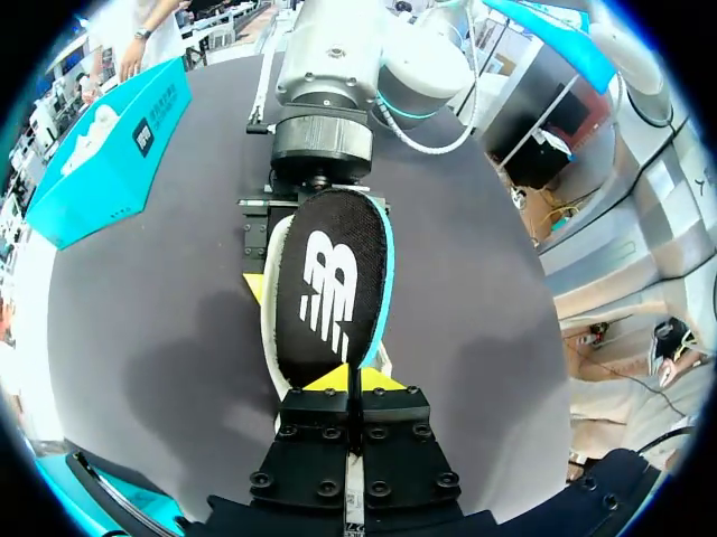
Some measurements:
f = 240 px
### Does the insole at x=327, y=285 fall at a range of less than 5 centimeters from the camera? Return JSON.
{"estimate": false}

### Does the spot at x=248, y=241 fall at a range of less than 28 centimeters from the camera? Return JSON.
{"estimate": true}

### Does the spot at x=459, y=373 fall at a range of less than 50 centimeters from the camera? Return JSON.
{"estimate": true}

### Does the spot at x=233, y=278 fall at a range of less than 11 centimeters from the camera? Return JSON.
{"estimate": false}

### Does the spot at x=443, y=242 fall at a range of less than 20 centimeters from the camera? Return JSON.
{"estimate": false}

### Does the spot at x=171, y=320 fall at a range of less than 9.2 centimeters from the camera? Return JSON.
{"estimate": false}

